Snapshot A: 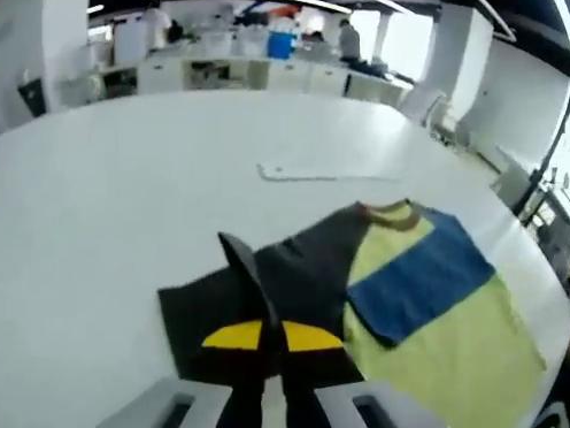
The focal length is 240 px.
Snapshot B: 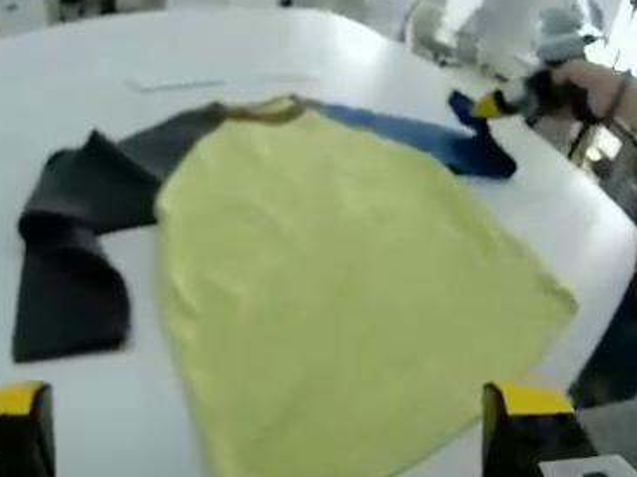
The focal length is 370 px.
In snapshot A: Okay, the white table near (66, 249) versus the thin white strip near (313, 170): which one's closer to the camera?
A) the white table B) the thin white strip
A) the white table

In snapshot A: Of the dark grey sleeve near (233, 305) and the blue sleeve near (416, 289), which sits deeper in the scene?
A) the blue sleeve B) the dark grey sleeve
A) the blue sleeve

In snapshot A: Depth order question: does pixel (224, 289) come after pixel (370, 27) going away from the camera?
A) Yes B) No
B) No

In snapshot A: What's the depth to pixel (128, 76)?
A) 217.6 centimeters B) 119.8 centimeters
A) 217.6 centimeters

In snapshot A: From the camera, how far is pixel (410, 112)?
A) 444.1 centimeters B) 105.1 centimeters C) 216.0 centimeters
C) 216.0 centimeters

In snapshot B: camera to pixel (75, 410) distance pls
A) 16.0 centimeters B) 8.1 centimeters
A) 16.0 centimeters

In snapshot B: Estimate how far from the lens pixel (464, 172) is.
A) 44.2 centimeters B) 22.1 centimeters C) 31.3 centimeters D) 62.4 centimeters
A) 44.2 centimeters

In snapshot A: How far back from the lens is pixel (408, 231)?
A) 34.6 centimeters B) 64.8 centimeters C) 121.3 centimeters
A) 34.6 centimeters

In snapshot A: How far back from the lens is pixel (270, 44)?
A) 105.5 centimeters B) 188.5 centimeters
B) 188.5 centimeters

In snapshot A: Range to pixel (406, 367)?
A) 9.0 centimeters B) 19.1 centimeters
B) 19.1 centimeters

